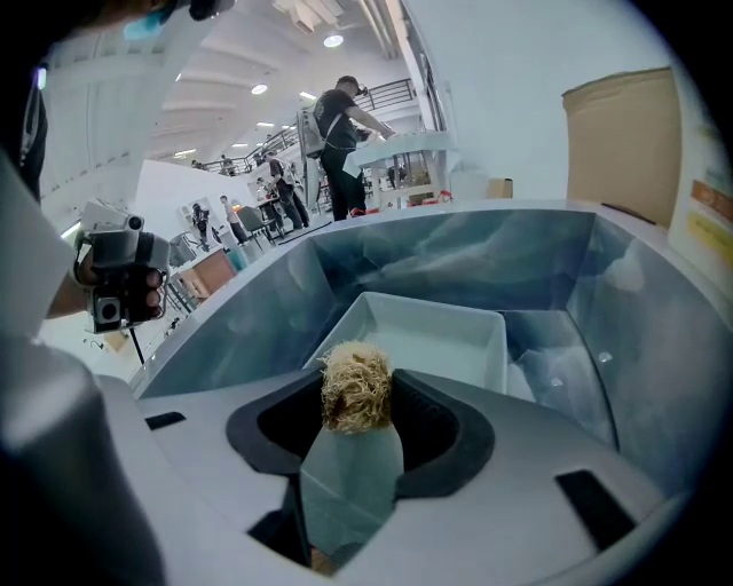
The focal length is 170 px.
distance camera the spot at (266,259)
(Unit: millimetres) Number only.

177

Please tell me the depth of the scrubber as seen from the camera. (Unit: millimetres) Number only. If something is missing from the image, reply "NOT_FOUND".

85

How far does the spot at (420,412) lie from the point of view of this shot? (Unit: millimetres) Number only.

67

